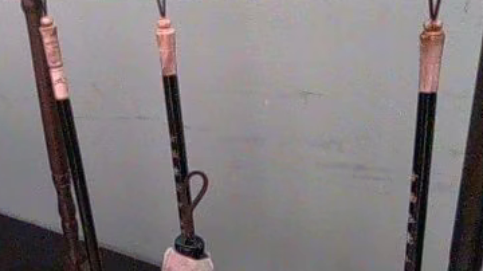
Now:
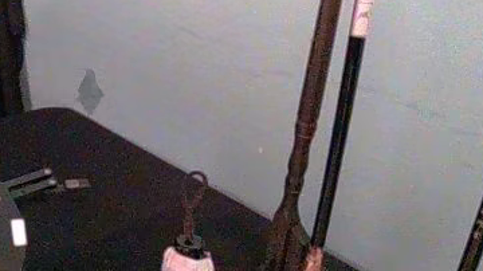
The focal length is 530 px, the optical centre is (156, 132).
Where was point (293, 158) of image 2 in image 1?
[61, 207]
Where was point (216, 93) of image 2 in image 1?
[38, 146]
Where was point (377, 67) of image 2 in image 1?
[150, 99]
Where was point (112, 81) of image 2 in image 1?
out of view
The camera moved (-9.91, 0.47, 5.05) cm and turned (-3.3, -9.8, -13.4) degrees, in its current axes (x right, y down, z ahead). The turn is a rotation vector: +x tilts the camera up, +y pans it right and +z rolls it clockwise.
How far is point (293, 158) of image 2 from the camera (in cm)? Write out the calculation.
Same point in image 1: (61, 207)
Lens distortion: small
Without the rotation = (61, 207) rotated by (3.3, 9.8, 13.4) degrees = (141, 162)
Shift in x = 141 - 293 = -152 px
Pixels from centre = 141 - 156 = -15 px
Depth = (focal length · move right - pixels from centre · move ahead) / shift = (530 · (-9.91) - (-15) · 5.05) / (-152) = (-5252.3 - (-75.75)) / (-152) = -5176.55 / (-152) = 34.1 cm
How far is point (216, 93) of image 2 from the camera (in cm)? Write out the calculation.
Same point in image 1: (38, 146)
Lens distortion: small
Without the rotation = (38, 146) rotated by (3.3, 9.8, 13.4) degrees = (133, 99)
Shift in x = 133 - 216 = -83 px
Pixels from centre = 133 - 156 = -23 px
Depth = (focal length · move right - pixels from centre · move ahead) / shift = (530 · (-9.91) - (-23) · 5.05) / (-83) = (-5252.3 - (-116.15)) / (-83) = -5136.15 / (-83) = 61.9 cm
